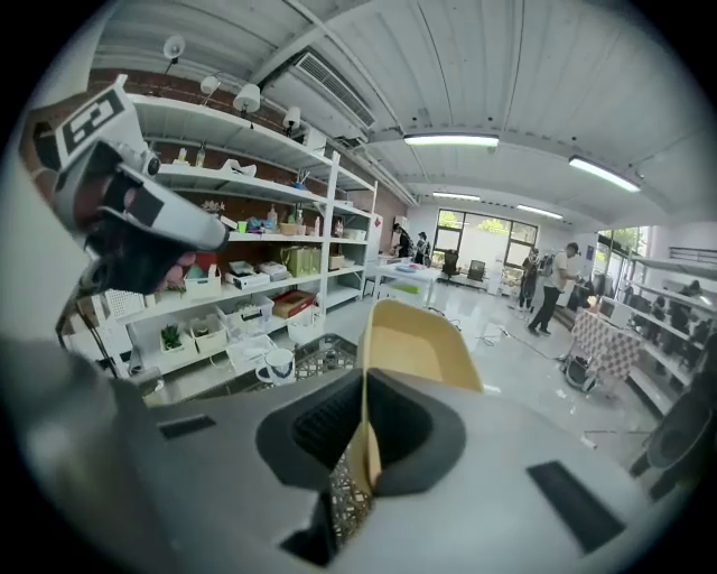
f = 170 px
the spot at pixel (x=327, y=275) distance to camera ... 199 cm
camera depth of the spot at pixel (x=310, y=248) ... 172 cm
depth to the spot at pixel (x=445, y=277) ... 535 cm
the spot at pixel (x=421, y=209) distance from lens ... 535 cm
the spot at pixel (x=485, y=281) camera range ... 488 cm
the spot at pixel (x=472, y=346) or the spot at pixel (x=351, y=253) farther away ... the spot at pixel (x=351, y=253)
